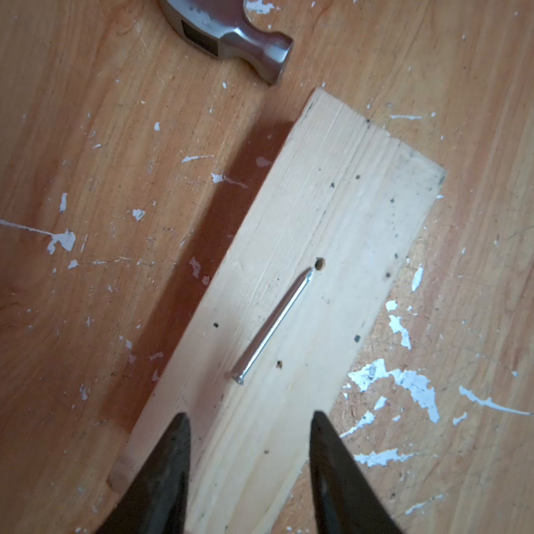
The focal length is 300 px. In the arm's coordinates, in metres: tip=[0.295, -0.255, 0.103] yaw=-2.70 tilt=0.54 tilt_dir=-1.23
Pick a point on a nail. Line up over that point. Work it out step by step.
Nail: pixel (273, 324)
Spot straight below the gripper: (245, 382)
Gap right in the picture ≈ 0.013 m
Gap up in the picture ≈ 0.025 m
Picture right, in the arm's axes = (cos(yaw), sin(yaw)) = (cos(-2.70), sin(-2.70)) = (-0.904, -0.427)
Picture up, in the arm's axes = (-sin(yaw), cos(yaw)) = (0.427, -0.904)
Move = gap right × picture right + gap up × picture up = 0.013 × (-0.904, -0.427) + 0.025 × (0.427, -0.904) = (-0.001, -0.028) m
New position = tip + move = (0.295, -0.255) + (-0.001, -0.028) = (0.294, -0.283) m
Distance to move = √((-0.001)² + (-0.028)²) = 0.028 m
Lined up already (within 0.02 m)? 0.028 ≥ 0.02, so no
